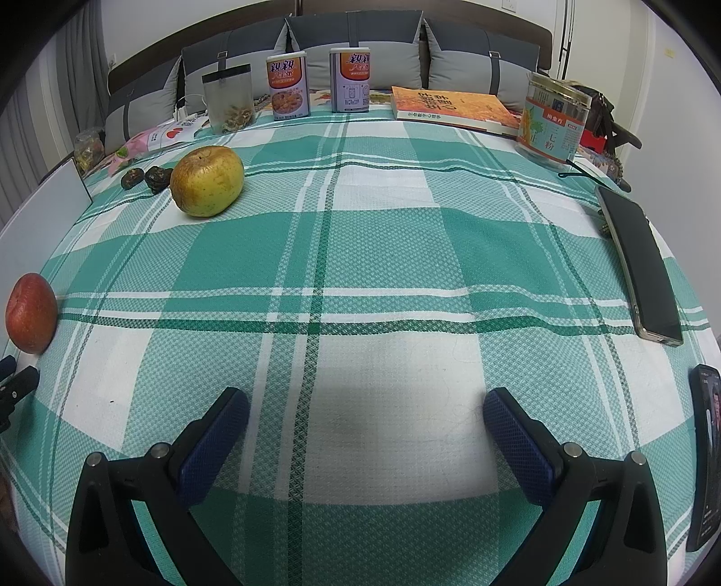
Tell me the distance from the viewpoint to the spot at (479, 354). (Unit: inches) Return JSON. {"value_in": 4.8}
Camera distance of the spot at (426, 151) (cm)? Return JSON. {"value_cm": 26.0}
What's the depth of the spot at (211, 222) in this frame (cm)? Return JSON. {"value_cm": 18.8}
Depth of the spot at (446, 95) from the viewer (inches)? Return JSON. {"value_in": 14.6}
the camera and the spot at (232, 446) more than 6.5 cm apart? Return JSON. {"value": true}
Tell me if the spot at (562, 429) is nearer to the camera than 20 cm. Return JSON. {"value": true}
